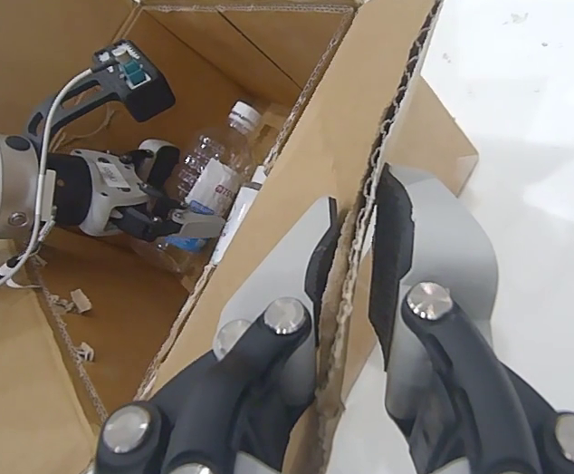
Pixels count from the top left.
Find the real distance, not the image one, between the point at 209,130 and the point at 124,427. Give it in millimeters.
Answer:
413 mm
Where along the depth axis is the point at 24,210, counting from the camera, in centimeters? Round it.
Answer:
33 cm
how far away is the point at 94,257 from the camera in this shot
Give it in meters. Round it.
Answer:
0.42 m
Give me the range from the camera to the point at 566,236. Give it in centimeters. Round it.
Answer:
24 cm
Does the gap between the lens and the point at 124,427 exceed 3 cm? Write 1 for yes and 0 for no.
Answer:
1
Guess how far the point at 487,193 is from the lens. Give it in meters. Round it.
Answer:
0.28 m
